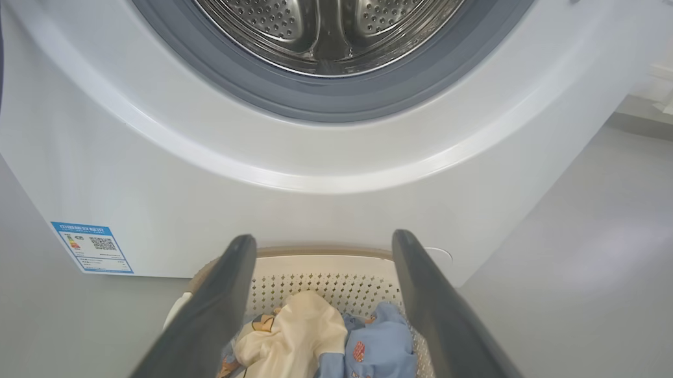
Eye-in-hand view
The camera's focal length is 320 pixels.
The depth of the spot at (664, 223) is 85.1 cm.
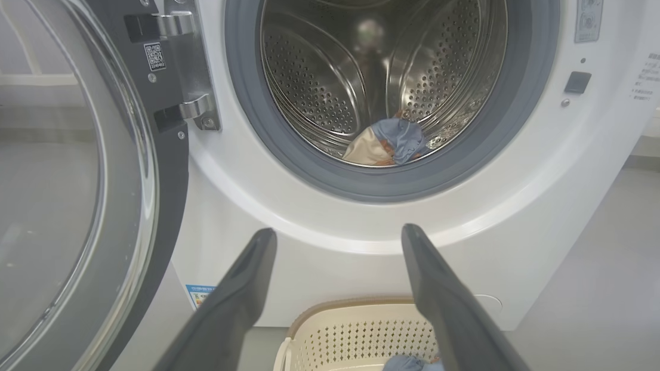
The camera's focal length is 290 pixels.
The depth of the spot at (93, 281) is 19.5 cm.
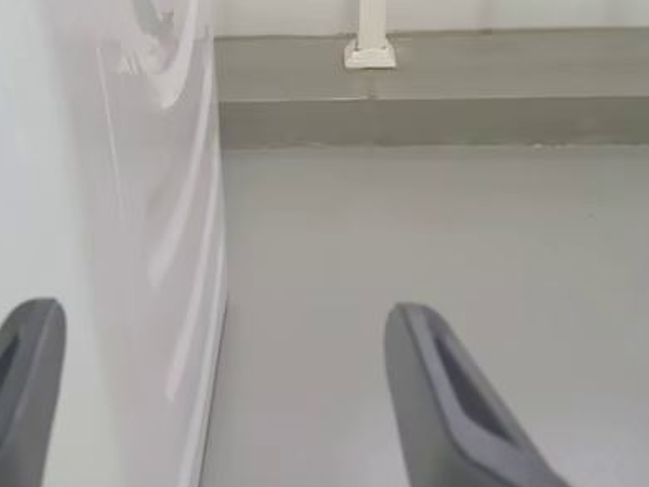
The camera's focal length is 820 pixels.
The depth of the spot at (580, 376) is 78.3 cm.
